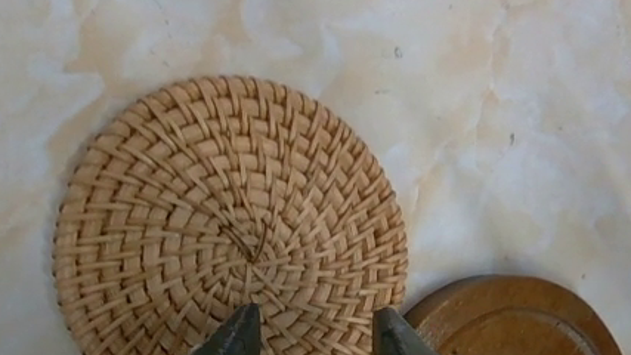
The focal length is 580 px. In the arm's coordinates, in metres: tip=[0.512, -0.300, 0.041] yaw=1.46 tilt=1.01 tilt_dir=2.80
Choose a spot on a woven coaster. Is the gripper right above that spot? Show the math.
Woven coaster: pixel (228, 194)
Where the gripper would land: (302, 320)
Gap right in the picture ~ -0.021 m
Gap up in the picture ~ 0.035 m
Picture right, in the arm's axes = (cos(yaw), sin(yaw)) = (cos(1.46), sin(1.46)) = (0.111, 0.994)
Picture up, in the arm's axes = (-sin(yaw), cos(yaw)) = (-0.994, 0.111)
Move = gap right * picture right + gap up * picture up = -0.021 * (0.111, 0.994) + 0.035 * (-0.994, 0.111) = (-0.037, -0.017) m
Goal = tip + move = (0.512, -0.300) + (-0.037, -0.017) = (0.475, -0.317) m
Distance to move = sqrt((-0.037)**2 + (-0.017)**2) = 0.041 m
Lined up (within 0.02 m)? 0.041 >= 0.02, so no
